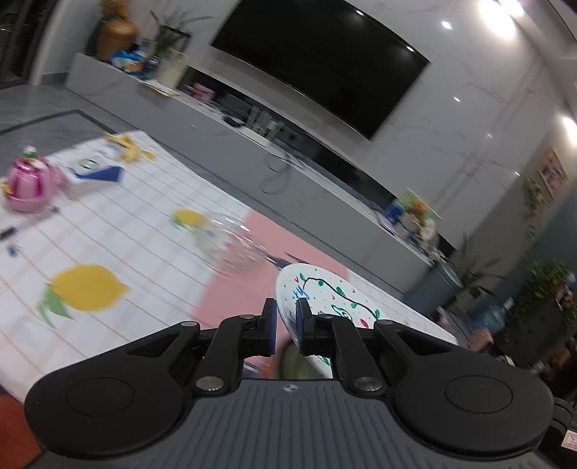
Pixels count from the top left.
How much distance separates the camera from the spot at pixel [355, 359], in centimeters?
7.1 cm.
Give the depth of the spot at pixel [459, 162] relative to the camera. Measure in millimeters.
1587 mm.
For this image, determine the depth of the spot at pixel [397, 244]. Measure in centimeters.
167.4 cm.
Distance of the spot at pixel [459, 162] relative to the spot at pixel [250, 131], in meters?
1.454 m.
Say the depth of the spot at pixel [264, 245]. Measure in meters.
0.549 m.
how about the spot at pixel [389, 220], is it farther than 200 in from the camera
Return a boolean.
False
